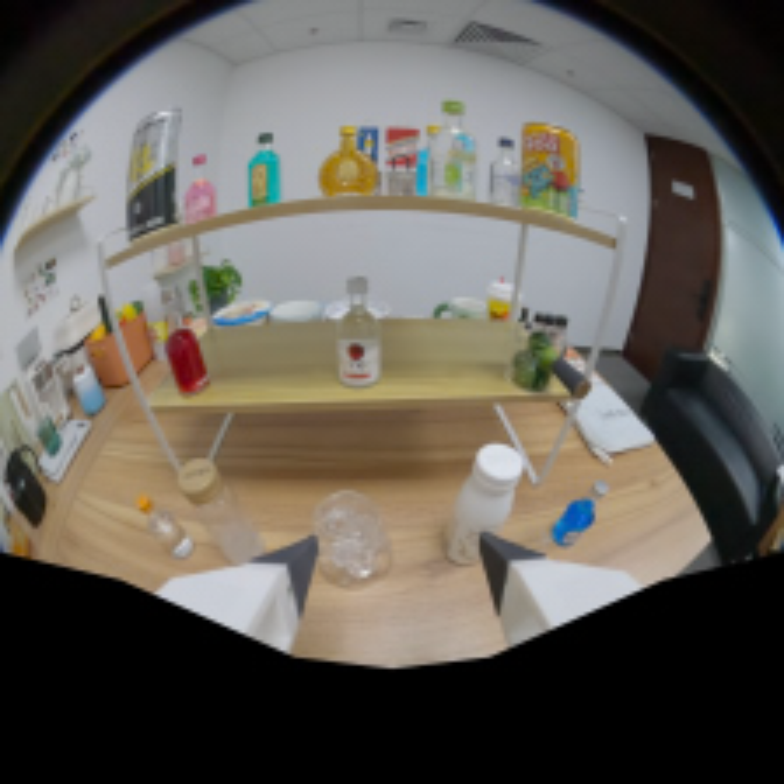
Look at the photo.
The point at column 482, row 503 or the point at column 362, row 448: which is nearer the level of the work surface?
the point at column 362, row 448

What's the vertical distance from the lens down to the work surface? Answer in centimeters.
32.0 cm

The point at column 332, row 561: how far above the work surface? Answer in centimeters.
4.6 cm

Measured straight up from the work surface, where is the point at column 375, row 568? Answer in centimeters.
2.5 cm

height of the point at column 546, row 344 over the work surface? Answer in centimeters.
21.0 cm

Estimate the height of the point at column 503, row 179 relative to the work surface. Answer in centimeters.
37.0 cm

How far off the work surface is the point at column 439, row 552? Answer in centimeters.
0.0 cm

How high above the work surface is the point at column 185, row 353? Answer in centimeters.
20.7 cm

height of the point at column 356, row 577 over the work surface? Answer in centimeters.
2.3 cm

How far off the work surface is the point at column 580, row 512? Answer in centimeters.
6.0 cm

